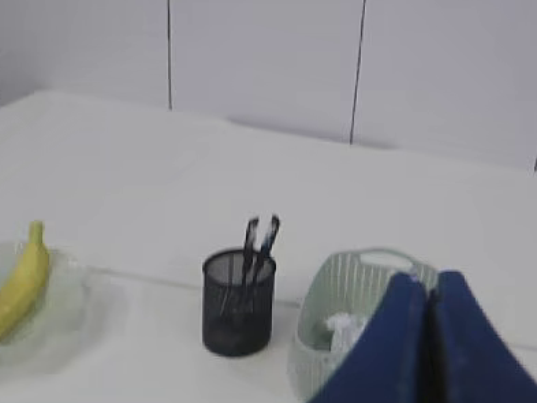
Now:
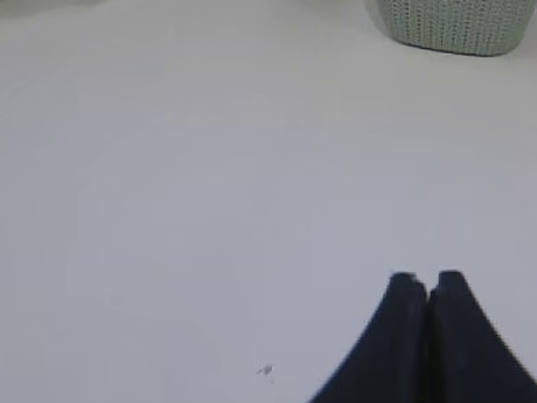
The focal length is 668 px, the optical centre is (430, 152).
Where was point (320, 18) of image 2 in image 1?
[247, 386]
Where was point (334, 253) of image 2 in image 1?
out of view
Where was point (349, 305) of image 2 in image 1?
out of view
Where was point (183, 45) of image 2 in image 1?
out of view
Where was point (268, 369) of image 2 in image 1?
out of view
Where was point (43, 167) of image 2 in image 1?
out of view
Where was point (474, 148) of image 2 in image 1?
out of view
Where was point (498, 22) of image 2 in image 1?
hidden
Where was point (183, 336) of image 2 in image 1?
out of view
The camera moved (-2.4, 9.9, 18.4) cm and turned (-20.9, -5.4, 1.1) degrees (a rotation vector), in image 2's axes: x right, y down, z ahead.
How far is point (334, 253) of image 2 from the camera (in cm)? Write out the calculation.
Match in image 1: out of view, so can't triangulate
Estimated depth ≈ 42.8 cm
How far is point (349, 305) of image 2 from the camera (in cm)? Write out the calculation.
Match in image 1: out of view, so can't triangulate
Estimated depth ≈ 40.2 cm
